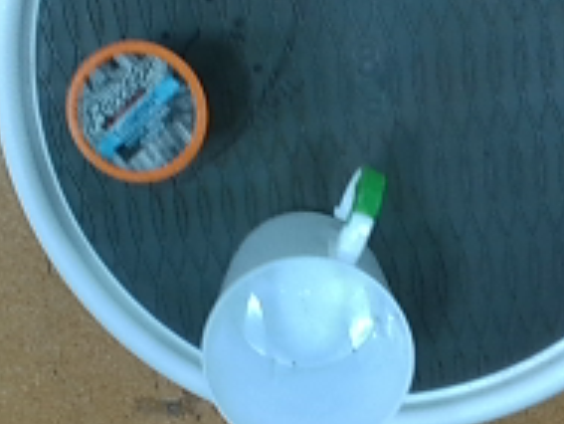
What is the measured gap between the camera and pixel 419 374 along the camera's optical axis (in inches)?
15.79

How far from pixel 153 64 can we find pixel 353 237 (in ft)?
0.310

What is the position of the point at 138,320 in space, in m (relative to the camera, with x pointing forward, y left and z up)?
(0.391, 0.062, -0.047)

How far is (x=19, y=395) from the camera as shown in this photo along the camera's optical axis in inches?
23.83

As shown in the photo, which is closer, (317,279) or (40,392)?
(317,279)

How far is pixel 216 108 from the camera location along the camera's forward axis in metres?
0.372

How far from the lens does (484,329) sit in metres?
0.395

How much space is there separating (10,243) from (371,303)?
28.8cm

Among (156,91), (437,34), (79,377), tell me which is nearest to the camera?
(156,91)

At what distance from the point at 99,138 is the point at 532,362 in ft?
0.677

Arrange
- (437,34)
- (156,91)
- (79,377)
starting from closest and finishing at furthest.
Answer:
(156,91) < (437,34) < (79,377)

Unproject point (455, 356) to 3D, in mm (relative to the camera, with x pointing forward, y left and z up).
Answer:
(399, -75, -63)

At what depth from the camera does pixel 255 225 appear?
386 mm

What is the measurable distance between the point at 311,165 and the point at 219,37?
0.065 m

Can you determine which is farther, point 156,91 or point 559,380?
point 559,380

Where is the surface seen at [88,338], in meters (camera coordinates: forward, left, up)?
(0.593, 0.127, -0.083)

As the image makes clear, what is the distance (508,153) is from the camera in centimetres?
37.5

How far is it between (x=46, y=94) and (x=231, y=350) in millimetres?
129

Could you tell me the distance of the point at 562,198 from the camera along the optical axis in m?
0.380

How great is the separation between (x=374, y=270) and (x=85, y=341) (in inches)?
12.33

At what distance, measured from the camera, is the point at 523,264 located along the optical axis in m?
0.387

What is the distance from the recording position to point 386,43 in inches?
14.31

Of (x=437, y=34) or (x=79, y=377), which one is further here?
(x=79, y=377)
